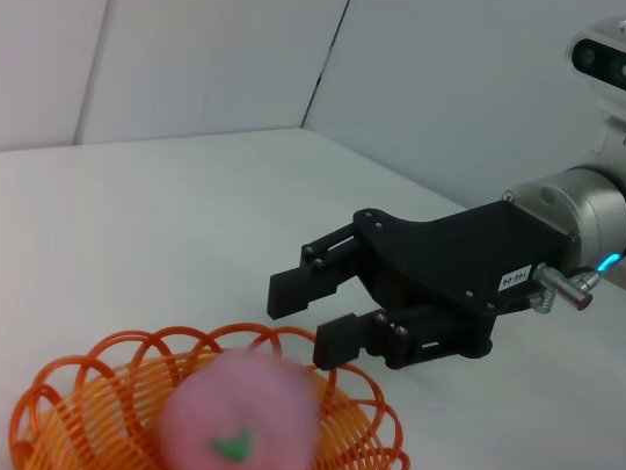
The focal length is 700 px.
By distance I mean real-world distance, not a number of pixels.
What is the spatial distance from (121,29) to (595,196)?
38.3 centimetres

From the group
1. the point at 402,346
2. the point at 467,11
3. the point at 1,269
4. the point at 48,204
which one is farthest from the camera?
the point at 467,11

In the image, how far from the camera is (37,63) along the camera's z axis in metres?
0.505

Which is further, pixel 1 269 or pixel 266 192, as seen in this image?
pixel 266 192

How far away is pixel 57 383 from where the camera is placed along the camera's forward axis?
12.52 inches

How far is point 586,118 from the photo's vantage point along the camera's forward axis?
0.789 metres

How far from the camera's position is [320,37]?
83.5 centimetres

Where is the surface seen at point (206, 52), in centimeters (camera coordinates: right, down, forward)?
(-9.8, -16.8, 66.3)

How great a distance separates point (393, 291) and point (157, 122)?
0.397m

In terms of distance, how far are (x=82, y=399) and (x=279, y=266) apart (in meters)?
0.251

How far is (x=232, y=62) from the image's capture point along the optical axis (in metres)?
0.706

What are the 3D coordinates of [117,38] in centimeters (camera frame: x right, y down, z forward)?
(-15.1, -15.2, 55.9)

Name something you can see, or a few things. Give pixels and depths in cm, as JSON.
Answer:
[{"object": "basket", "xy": [89, 461], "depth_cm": 26.9}]

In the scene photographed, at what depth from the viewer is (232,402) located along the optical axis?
0.270m

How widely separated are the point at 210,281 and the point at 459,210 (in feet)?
1.485

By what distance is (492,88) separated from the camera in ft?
2.686

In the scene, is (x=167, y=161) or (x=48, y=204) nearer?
(x=48, y=204)

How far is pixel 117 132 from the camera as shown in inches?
23.93
